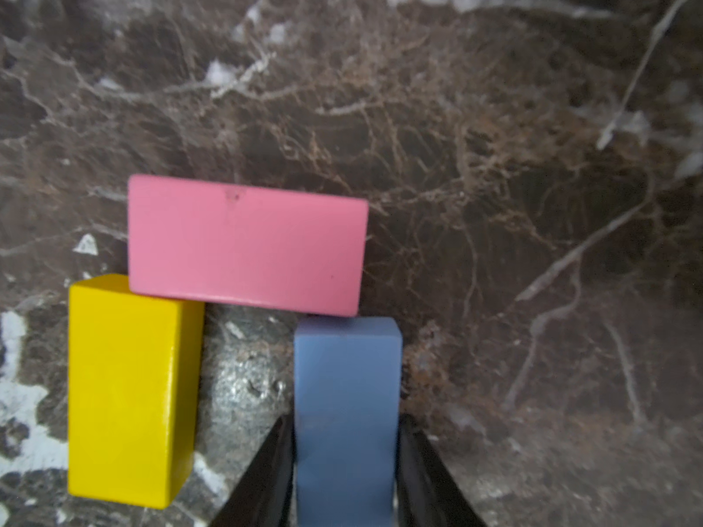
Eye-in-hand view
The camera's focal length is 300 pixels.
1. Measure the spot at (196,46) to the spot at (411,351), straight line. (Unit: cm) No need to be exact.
approx 10 centimeters
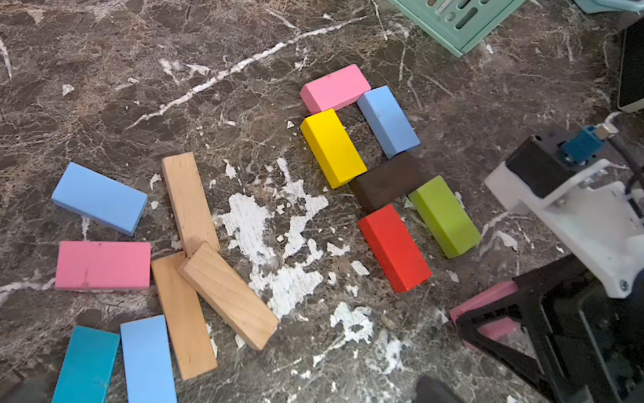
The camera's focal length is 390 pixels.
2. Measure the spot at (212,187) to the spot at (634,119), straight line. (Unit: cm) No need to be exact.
approx 49 centimeters
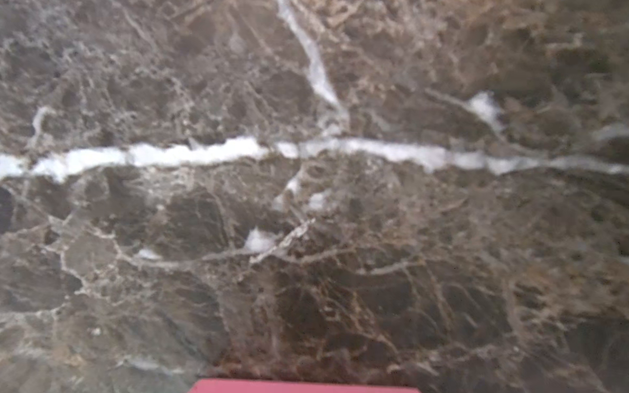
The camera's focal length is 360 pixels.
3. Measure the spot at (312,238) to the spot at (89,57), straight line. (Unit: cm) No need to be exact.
approx 8 centimeters
